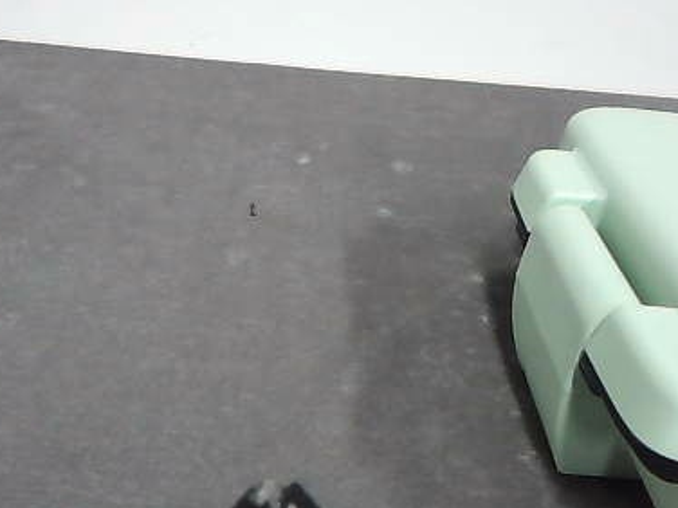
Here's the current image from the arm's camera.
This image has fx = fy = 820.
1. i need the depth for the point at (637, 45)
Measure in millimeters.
Around 711 mm.
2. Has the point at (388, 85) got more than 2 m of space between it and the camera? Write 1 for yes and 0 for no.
0
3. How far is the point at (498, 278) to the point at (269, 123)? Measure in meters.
Approximately 0.225 m.
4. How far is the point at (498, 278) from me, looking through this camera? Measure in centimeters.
The camera is 42.2 cm from the point at (498, 278).
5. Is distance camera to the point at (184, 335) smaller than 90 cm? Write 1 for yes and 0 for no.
1
